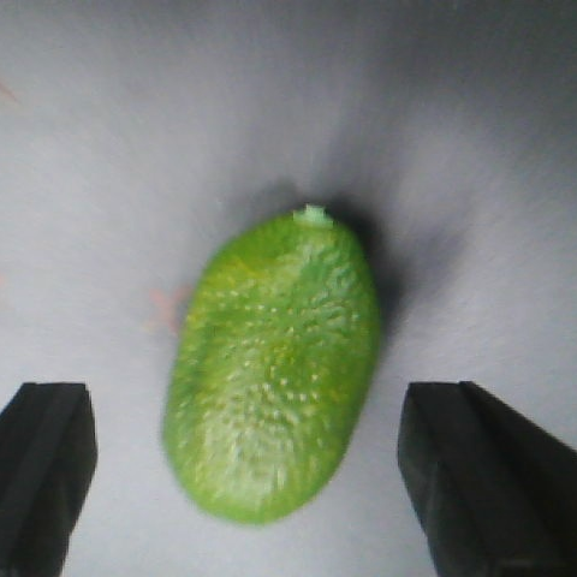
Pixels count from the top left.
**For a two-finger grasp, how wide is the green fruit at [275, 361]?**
I'd estimate 47 millimetres.

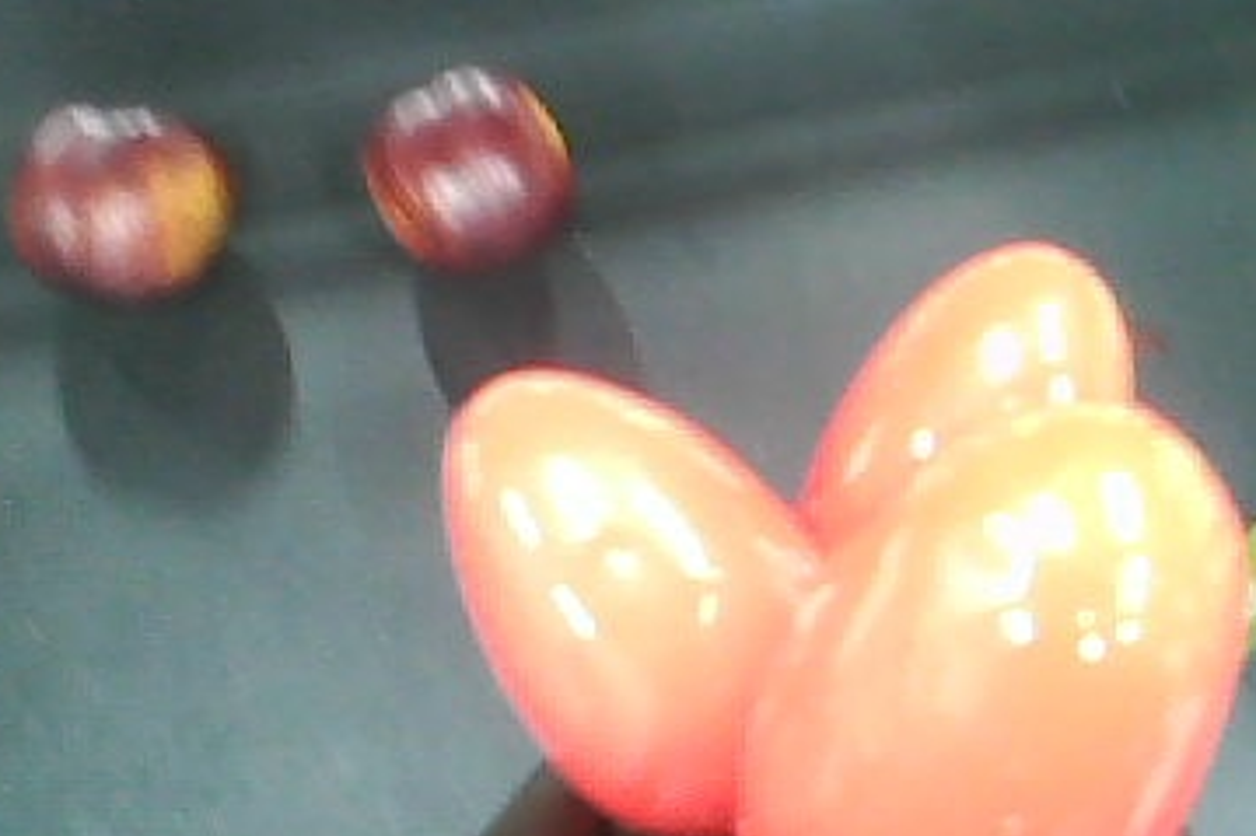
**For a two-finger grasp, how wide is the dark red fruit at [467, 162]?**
I'd estimate 60 millimetres.

